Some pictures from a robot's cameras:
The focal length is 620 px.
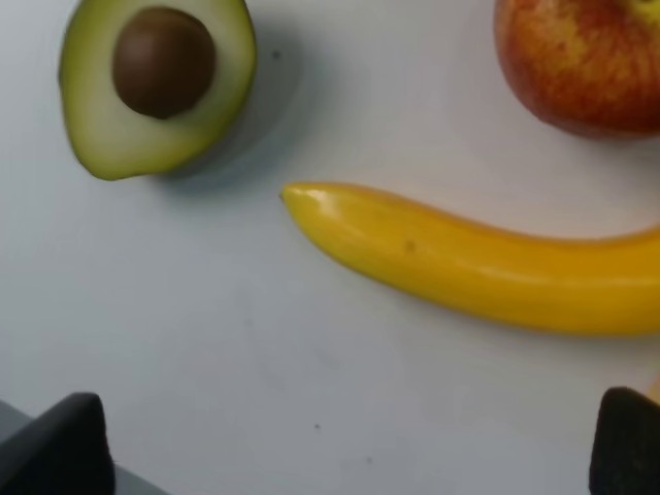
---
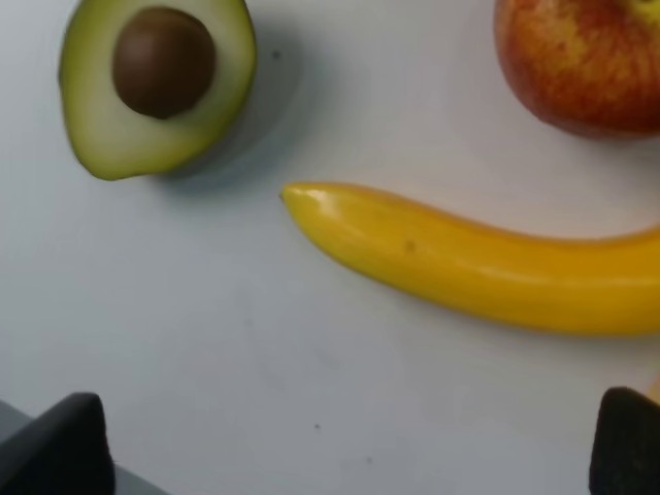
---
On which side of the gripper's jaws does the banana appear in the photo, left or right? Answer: right
